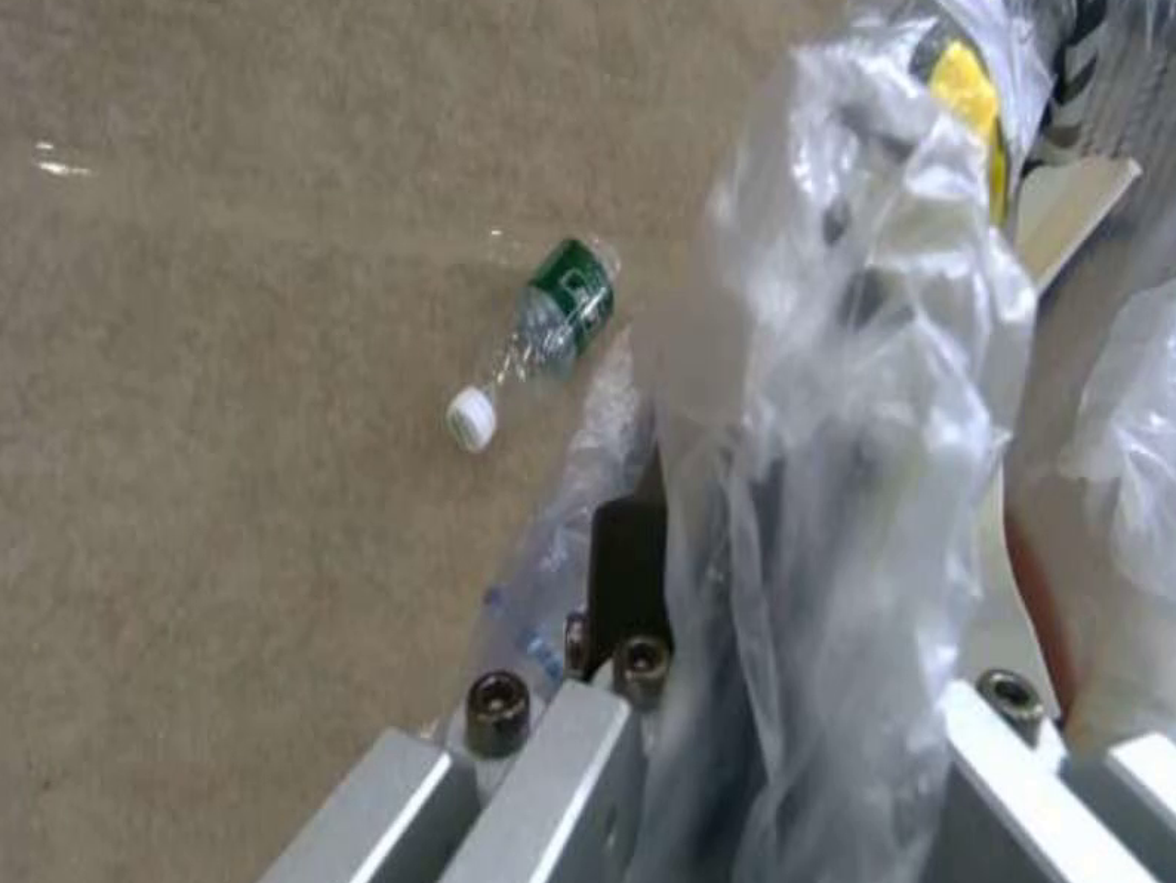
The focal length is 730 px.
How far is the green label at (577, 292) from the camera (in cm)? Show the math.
Actual size ≈ 4.3 cm
Edge pixels: (558, 306), (606, 273)
Size in pixels = √((606 - 558)² + (306 - 273)²) = 58 px
Distance from the camera = focal length · actual size / size in pixels = 730 · 4.3 / 58 = 54.1 cm
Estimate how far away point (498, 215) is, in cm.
57.0
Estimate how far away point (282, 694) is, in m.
0.417
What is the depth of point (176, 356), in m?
0.457
